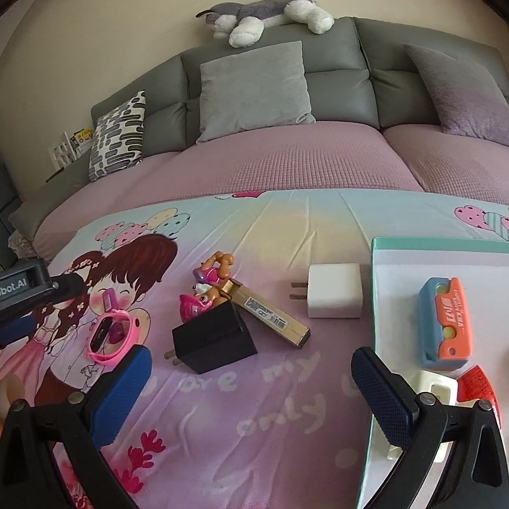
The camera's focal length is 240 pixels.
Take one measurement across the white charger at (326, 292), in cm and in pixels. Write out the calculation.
Actual size ~ 4.3 cm
Opposite edges: (326, 264), (326, 318)
Apparent size = 318 - 264 = 54 px
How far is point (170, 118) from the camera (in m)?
0.876
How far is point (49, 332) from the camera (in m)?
0.254
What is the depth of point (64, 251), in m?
0.419
